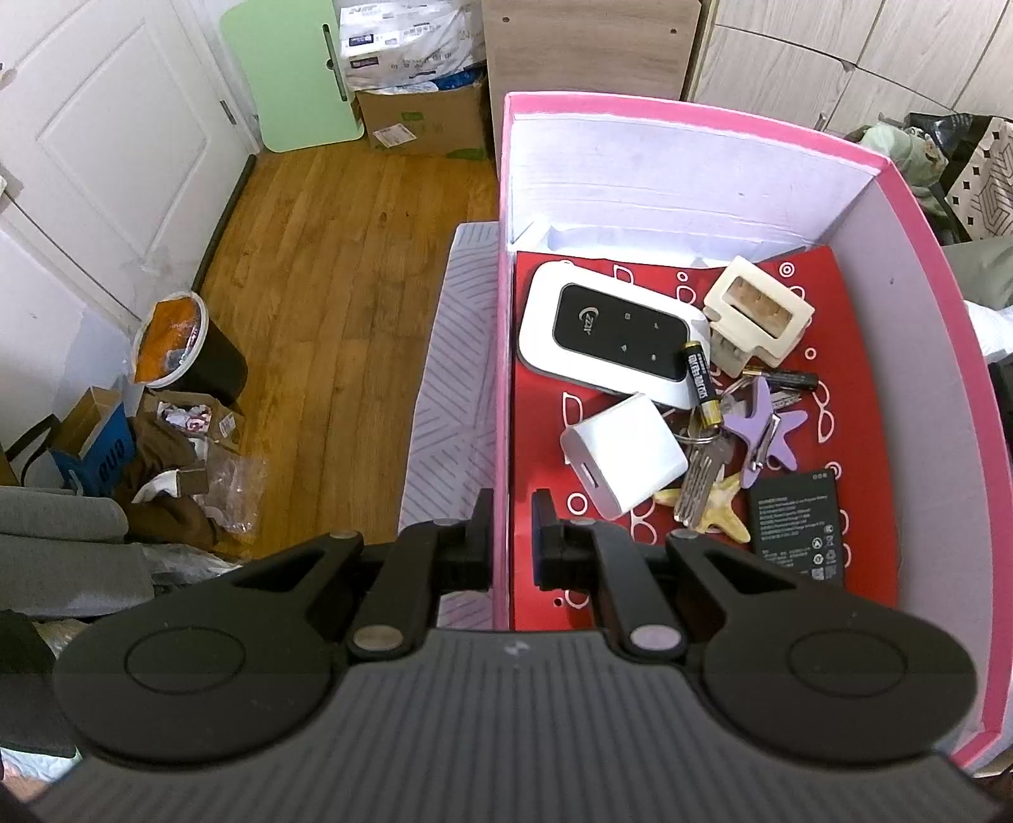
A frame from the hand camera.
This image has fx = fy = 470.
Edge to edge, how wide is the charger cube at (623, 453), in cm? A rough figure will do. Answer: That'd be about 5 cm.
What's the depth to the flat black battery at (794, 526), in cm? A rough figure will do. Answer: The camera is 19 cm from the flat black battery at (794, 526).
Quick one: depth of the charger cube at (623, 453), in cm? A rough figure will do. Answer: Estimated at 19 cm.
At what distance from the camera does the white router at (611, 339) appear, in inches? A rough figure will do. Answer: Close to 8 in.
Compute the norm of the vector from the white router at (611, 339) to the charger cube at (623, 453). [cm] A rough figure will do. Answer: It's about 6 cm.
